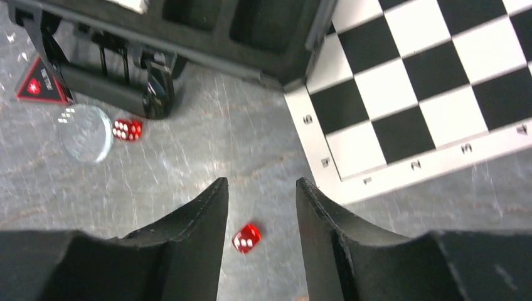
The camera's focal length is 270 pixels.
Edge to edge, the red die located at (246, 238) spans 0.9 inches.
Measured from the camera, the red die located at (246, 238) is 8.7 inches away.
